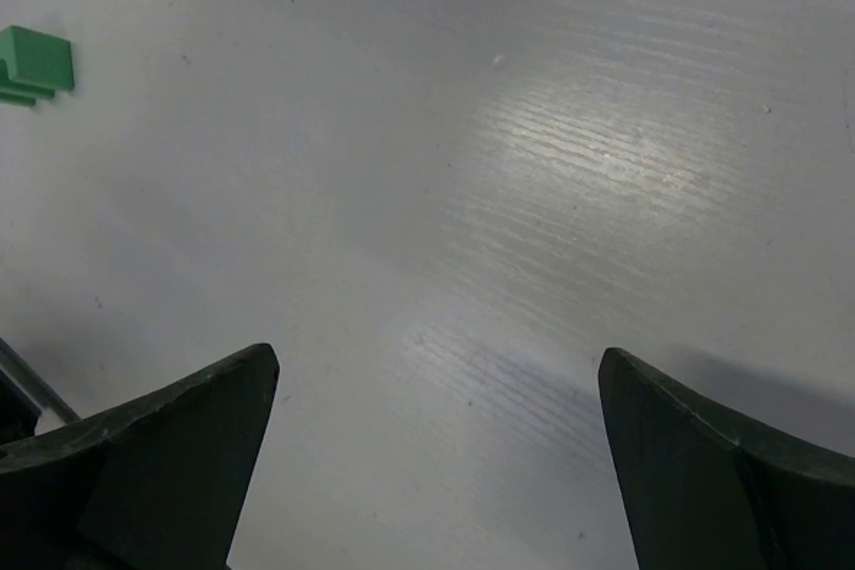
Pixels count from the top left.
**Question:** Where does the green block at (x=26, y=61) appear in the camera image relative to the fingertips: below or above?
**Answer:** above

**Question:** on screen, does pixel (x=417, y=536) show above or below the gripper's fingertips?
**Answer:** below

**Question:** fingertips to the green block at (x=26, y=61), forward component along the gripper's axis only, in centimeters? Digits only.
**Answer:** 22.1

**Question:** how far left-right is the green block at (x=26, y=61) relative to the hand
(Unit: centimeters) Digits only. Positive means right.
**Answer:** -24.1

